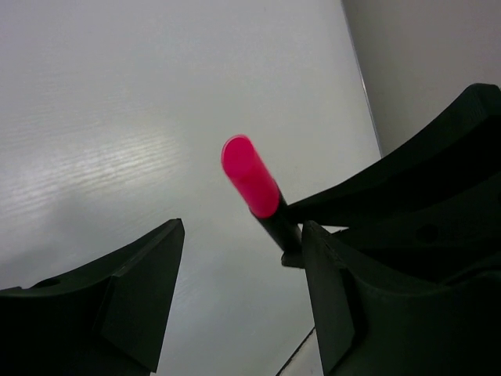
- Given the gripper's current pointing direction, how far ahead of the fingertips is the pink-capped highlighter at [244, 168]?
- 1.1 cm
